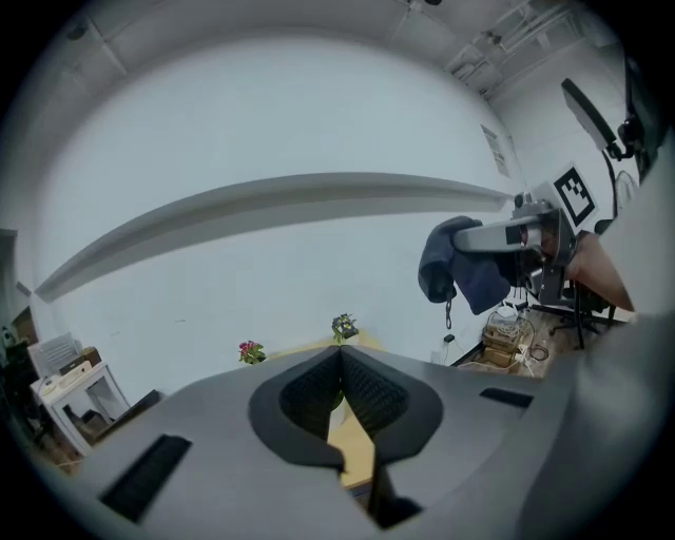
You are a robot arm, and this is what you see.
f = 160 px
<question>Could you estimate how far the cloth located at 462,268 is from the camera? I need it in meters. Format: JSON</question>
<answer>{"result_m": 0.155}</answer>
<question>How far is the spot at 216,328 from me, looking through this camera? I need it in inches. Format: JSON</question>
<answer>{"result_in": 24.5}</answer>
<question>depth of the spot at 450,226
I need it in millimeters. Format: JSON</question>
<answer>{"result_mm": 163}</answer>
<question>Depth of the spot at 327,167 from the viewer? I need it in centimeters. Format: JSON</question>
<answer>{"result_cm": 57.2}</answer>
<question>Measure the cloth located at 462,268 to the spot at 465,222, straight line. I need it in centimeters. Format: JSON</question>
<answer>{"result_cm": 5.9}</answer>
